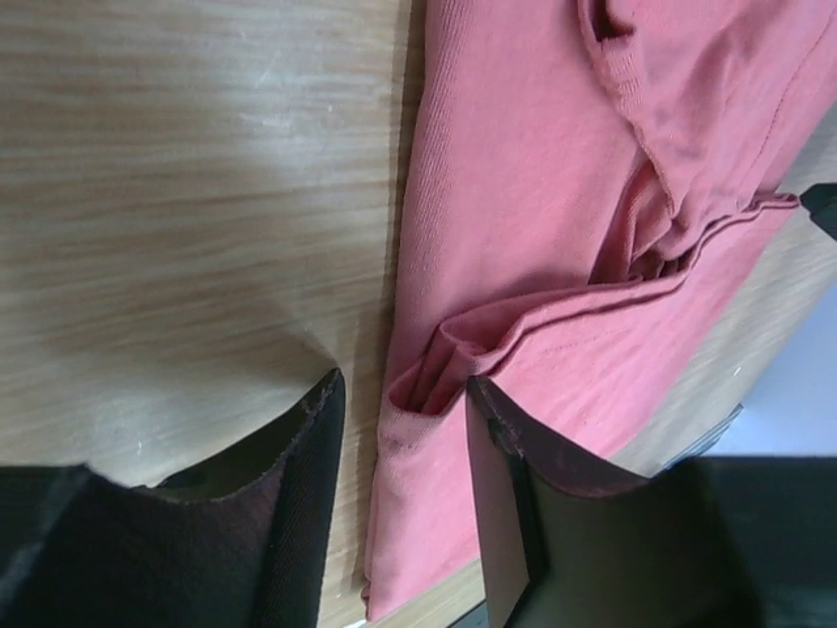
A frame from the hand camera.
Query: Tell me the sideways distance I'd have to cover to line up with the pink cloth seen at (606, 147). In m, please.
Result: From here, 0.060 m to the right.
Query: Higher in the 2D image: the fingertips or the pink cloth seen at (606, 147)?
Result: In the 2D image, the pink cloth seen at (606, 147) appears higher than the fingertips.
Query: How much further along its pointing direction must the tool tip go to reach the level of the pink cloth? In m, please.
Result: 0.055 m forward.
